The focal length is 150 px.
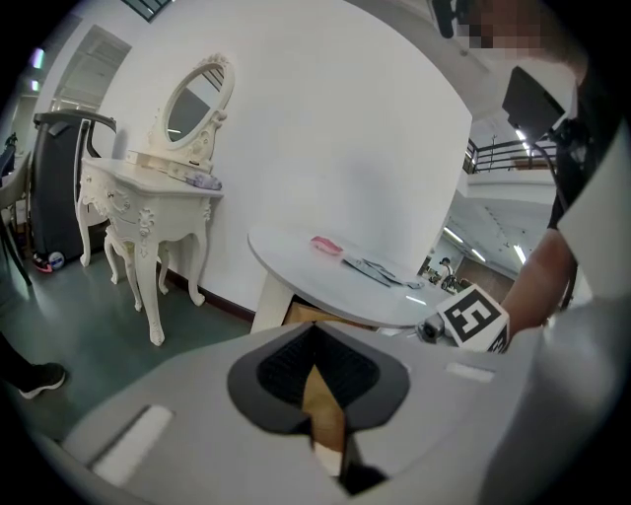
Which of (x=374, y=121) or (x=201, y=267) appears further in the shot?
(x=201, y=267)

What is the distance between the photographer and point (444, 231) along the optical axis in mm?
4001

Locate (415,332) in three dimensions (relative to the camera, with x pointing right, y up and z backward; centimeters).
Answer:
(14.3, -11.5, -17.1)

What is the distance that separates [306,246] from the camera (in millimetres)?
404

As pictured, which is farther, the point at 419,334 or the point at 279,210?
the point at 279,210

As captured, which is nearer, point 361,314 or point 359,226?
point 361,314

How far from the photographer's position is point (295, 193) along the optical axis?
710mm

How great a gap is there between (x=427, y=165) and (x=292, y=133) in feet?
2.46

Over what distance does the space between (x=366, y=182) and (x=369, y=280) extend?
1.826 ft

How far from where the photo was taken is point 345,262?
0.39 meters

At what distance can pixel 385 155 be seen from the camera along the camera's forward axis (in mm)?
644

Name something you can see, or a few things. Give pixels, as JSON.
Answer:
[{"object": "ornate white dressing table", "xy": [149, 203]}, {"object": "oval mirror", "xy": [197, 100]}]

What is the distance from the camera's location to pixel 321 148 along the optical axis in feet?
2.11

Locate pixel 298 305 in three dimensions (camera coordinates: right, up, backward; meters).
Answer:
(-0.040, -0.134, -0.360)

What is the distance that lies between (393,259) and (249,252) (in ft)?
2.72

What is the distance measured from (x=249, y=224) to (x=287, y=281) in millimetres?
663

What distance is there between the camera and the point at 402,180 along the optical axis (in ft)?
2.23

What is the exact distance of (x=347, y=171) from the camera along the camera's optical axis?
674 mm
